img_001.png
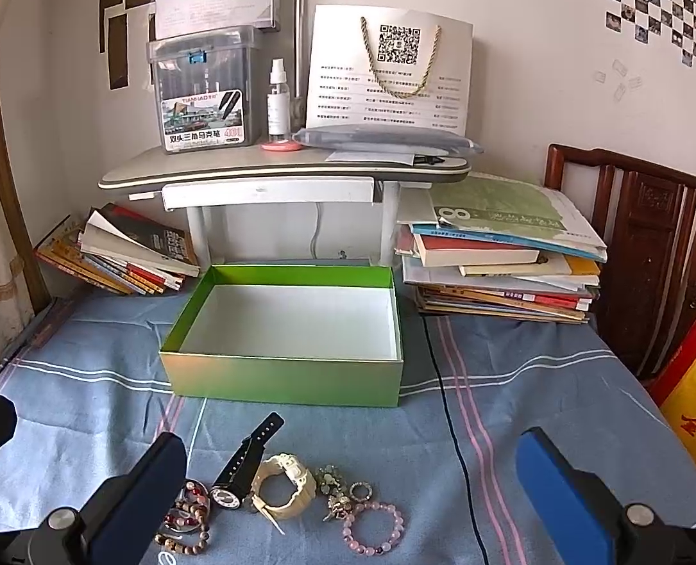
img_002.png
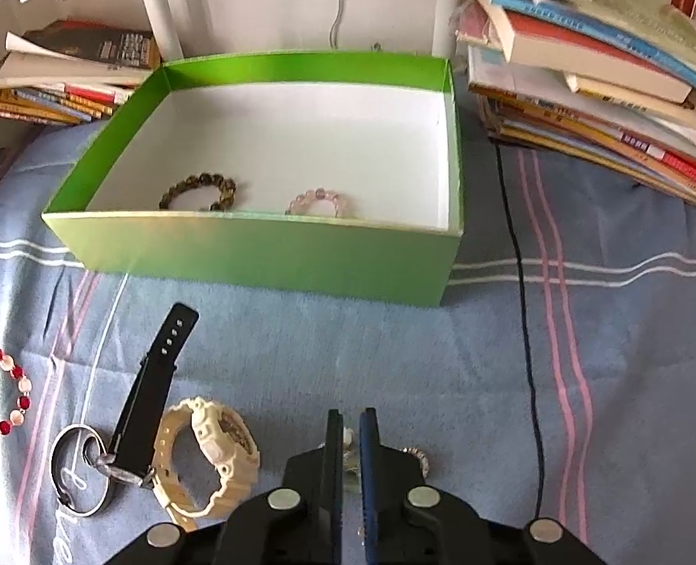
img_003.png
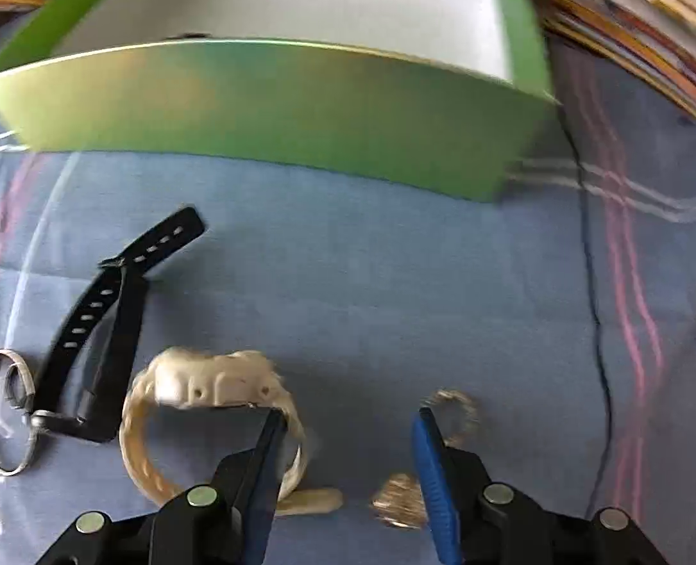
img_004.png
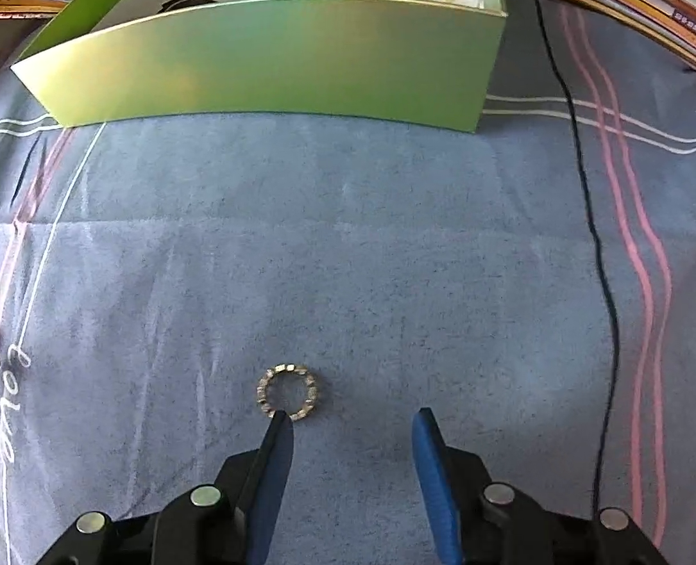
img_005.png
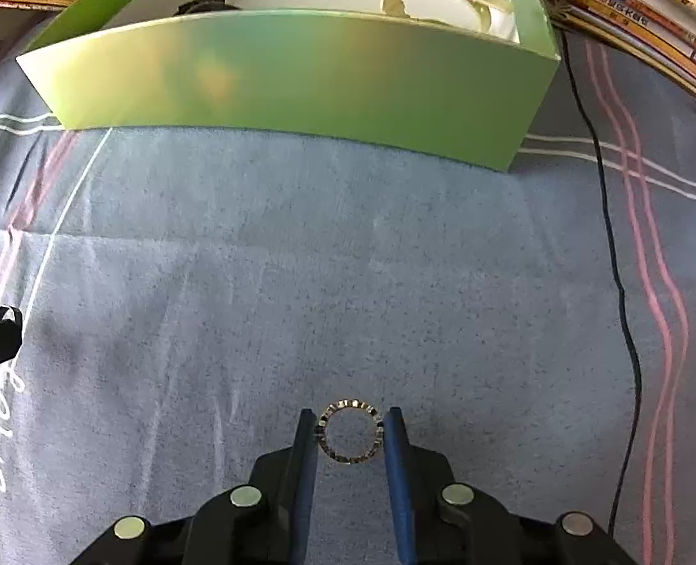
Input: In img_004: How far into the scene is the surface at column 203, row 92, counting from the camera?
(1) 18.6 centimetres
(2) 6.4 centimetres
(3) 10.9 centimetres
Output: (1) 18.6 centimetres
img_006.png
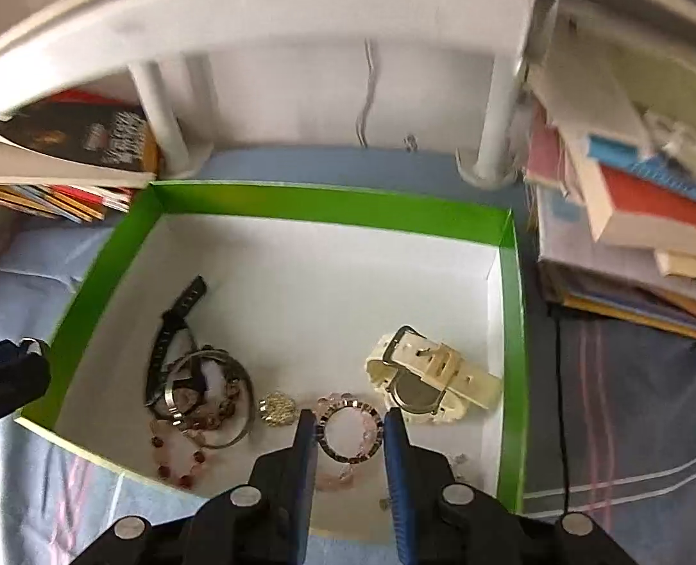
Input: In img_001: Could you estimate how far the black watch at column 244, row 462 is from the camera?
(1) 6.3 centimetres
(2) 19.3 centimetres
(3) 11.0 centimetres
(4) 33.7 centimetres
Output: (4) 33.7 centimetres
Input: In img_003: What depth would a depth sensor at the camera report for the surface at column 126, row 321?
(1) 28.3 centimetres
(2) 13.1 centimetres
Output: (2) 13.1 centimetres
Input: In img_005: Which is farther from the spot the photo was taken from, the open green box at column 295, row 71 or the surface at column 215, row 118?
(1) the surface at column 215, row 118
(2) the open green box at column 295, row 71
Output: (1) the surface at column 215, row 118
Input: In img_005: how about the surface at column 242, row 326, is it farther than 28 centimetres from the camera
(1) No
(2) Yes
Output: (1) No
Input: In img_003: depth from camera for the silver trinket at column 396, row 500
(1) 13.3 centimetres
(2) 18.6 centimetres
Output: (1) 13.3 centimetres
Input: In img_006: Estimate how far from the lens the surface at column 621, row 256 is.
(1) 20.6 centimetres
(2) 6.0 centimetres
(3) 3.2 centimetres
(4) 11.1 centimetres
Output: (1) 20.6 centimetres
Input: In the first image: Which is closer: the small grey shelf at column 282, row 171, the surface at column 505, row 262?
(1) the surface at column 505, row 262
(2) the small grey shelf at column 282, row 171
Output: (2) the small grey shelf at column 282, row 171
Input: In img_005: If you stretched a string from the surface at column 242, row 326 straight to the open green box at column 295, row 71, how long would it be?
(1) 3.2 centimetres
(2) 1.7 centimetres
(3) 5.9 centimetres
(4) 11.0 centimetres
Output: (4) 11.0 centimetres
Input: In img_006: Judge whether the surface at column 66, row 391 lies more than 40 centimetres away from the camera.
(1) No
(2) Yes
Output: (1) No
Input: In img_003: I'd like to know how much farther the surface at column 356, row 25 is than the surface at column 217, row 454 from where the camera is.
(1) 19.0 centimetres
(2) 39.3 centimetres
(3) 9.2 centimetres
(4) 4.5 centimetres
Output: (3) 9.2 centimetres
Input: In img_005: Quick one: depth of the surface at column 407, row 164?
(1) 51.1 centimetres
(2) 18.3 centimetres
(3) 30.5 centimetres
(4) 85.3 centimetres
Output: (2) 18.3 centimetres
